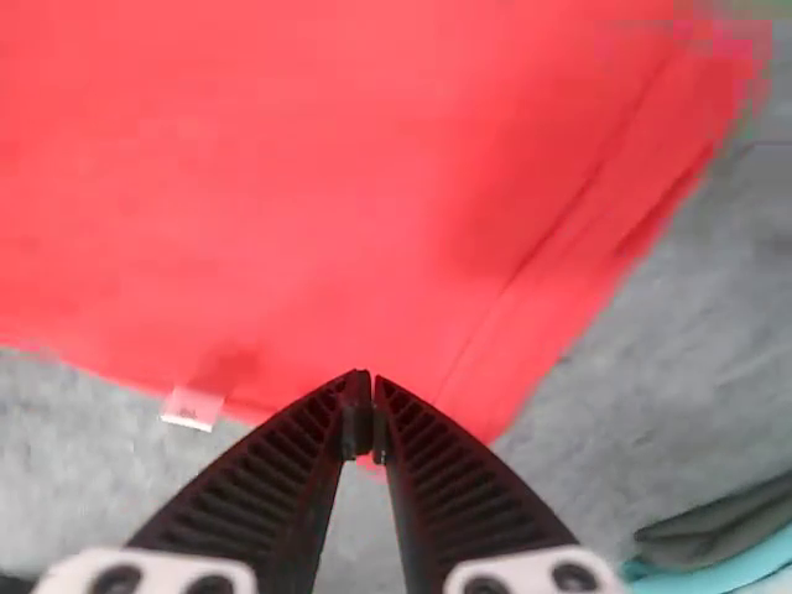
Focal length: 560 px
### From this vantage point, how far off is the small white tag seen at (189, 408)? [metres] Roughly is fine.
The camera is 0.19 m from the small white tag seen at (189, 408).

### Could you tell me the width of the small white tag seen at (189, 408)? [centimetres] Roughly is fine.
Around 2 cm, I'd say.

